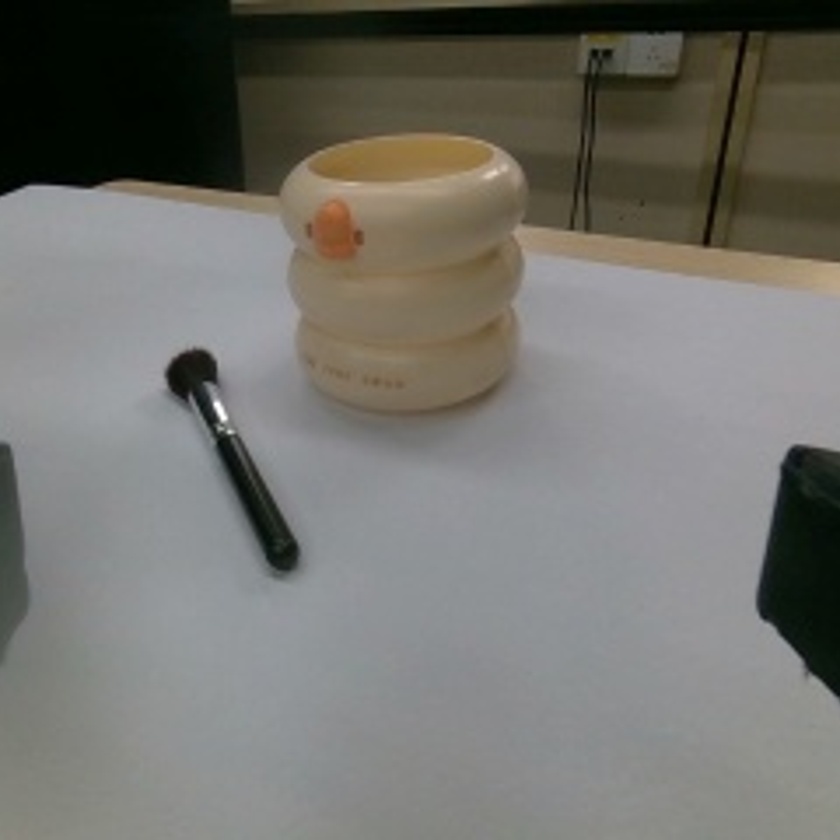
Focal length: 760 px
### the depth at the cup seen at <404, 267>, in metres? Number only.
0.290

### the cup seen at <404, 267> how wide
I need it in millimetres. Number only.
96

